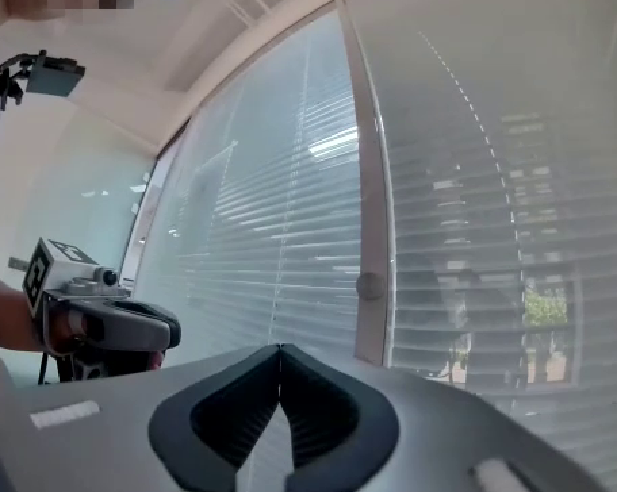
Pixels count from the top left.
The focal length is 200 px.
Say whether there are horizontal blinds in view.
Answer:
Yes, horizontal slatted blinds are visible behind the glass.
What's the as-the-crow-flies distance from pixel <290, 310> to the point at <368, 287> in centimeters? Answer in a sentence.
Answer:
The distance separating pixel <290, 310> and the point at <368, 287> is roughly 13.9cm.
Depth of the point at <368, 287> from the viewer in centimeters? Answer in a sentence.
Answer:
Relative to the camera, the point at <368, 287> sits at a depth of 23.3cm.
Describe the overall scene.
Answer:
The view looks up past a dark gripper toward tall glass panels with pale slatted blinds in what looks like an indoor room. On the left, a hand-held device with a black-and-white marker pattern is visible, with part of an arm beside it. Some greenery shows in the glass on the right.
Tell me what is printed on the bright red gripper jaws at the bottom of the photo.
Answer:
The gripper jaws at the bottom are black, not red, and no printing is visible on them.
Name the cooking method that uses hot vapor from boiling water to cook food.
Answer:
Steaming
